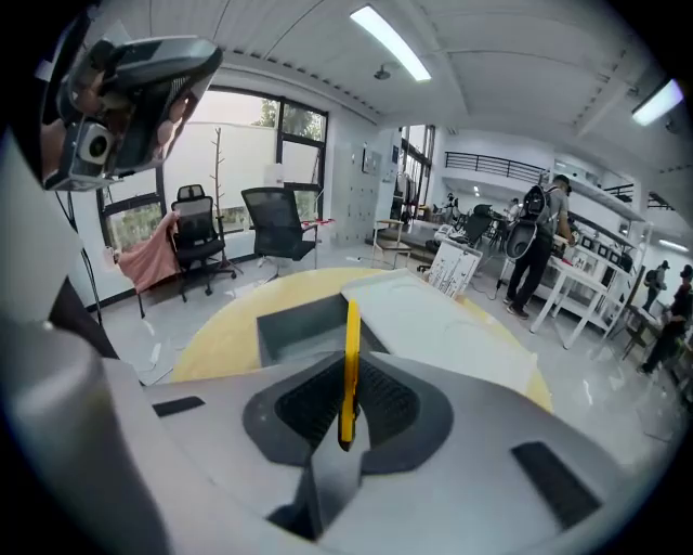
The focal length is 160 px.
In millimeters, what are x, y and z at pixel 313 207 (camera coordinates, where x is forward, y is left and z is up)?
(3201, 762, 1367)

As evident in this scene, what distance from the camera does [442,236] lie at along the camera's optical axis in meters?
1.85

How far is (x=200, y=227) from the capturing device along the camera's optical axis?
1.61m

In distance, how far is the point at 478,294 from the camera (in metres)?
1.84

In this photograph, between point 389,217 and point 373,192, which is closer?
point 373,192

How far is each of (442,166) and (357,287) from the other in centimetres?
659.7

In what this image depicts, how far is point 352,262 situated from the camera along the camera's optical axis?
8.167 ft

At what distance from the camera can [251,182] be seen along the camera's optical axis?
218.6 cm

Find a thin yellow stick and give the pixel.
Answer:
(349,347)

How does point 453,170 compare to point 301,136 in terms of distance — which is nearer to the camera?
point 301,136

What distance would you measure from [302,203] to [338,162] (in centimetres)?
104.2

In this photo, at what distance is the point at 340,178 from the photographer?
2720 millimetres

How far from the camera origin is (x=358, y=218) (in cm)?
312.5

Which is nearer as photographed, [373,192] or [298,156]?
[298,156]

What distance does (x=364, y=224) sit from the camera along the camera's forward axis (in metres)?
3.31

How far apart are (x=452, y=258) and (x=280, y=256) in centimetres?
133.8

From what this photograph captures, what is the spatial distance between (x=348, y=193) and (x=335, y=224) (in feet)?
2.25

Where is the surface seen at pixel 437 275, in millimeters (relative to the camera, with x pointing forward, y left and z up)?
(341, -198, -6)
